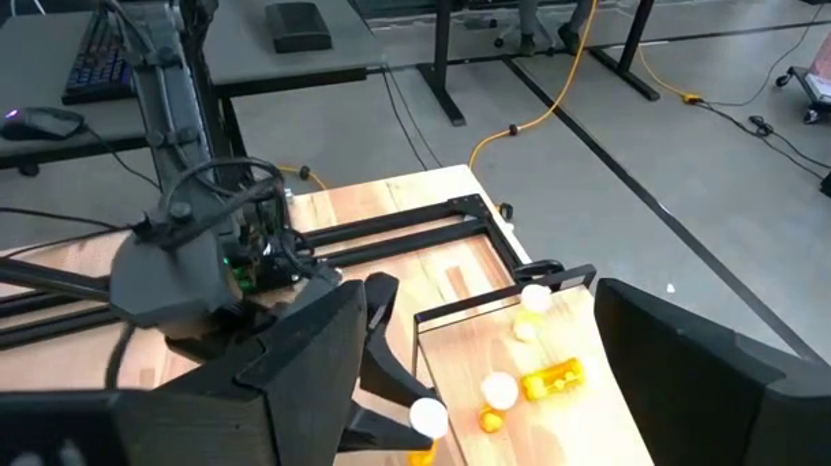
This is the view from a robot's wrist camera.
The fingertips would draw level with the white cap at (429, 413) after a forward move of 14.8 centimeters.
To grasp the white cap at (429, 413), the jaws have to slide left.
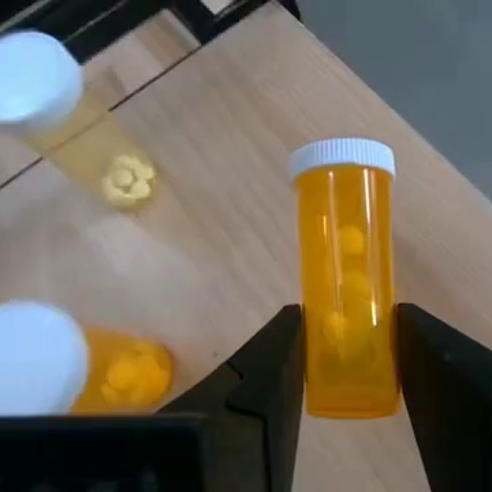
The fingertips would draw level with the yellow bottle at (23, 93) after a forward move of 1.7 centimeters.
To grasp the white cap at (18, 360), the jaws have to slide left.
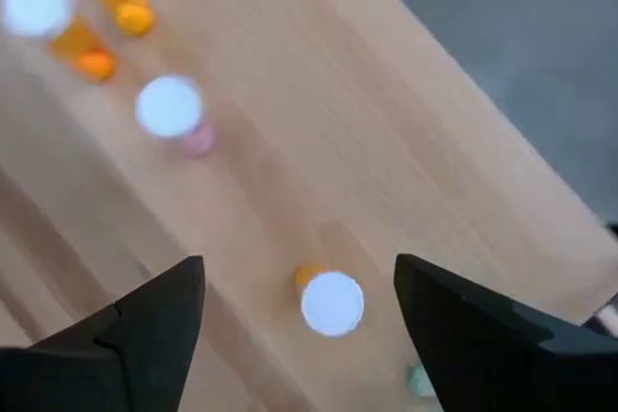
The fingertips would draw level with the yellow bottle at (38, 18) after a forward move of 8.4 centimeters.
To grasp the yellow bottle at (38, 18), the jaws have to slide left.
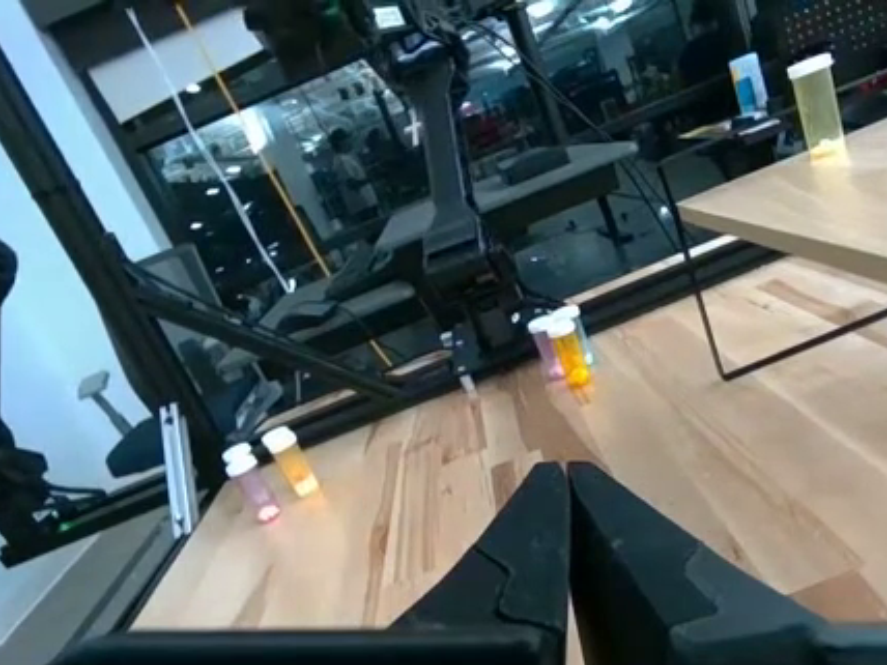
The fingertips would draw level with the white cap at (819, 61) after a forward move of 38.6 centimeters.
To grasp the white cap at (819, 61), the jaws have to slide right.
